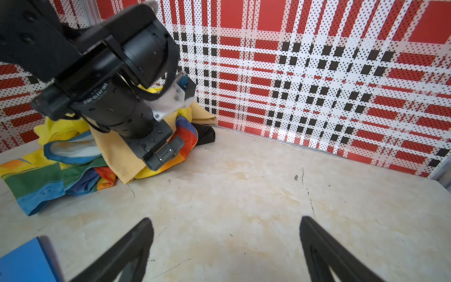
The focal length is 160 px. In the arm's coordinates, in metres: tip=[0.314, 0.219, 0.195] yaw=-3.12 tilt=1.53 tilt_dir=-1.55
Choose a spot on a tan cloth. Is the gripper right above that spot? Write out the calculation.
Tan cloth: pixel (124, 162)
Spot straight below the gripper: below the image
Offset right in the image ≈ -0.198 m
Offset up in the image ≈ 0.201 m
Image right, in the arm's axes = (cos(yaw), sin(yaw)) = (cos(-3.12), sin(-3.12)) = (-1.000, -0.022)
Image up, in the arm's axes = (-sin(yaw), cos(yaw)) = (0.022, -1.000)
Move = offset right × image right + offset up × image up = -0.198 × (-1.000, -0.022) + 0.201 × (0.022, -1.000) = (0.202, -0.197) m
Target = tip + move = (0.314, 0.219) + (0.202, -0.197) = (0.516, 0.022) m
Distance to move = √(0.202² + (-0.197)²) = 0.282 m
Lined up (within 0.02 m)? 0.282 ≥ 0.02, so no
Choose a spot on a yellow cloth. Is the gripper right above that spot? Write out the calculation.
Yellow cloth: pixel (63, 129)
Spot straight below the gripper: below the image
Offset right in the image ≈ -0.329 m
Offset up in the image ≈ 0.237 m
Image right, in the arm's axes = (cos(yaw), sin(yaw)) = (cos(-3.12), sin(-3.12)) = (-1.000, -0.022)
Image up, in the arm's axes = (-sin(yaw), cos(yaw)) = (0.022, -1.000)
Move = offset right × image right + offset up × image up = -0.329 × (-1.000, -0.022) + 0.237 × (0.022, -1.000) = (0.334, -0.230) m
Target = tip + move = (0.314, 0.219) + (0.334, -0.230) = (0.648, -0.011) m
Distance to move = √(0.334² + (-0.230)²) = 0.406 m
Lined up (within 0.02 m)? 0.406 ≥ 0.02, so no
